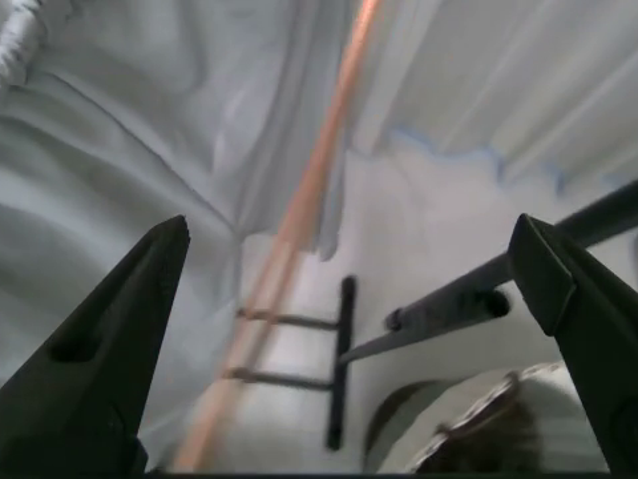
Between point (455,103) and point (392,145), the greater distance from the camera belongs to point (392,145).
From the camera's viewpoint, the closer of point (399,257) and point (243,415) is point (243,415).
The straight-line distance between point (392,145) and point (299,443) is 0.808 meters.
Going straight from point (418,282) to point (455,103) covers 0.449 meters.
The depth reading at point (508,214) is 1.200 meters.
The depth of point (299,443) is 0.963 meters.
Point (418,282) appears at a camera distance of 1.106 meters.
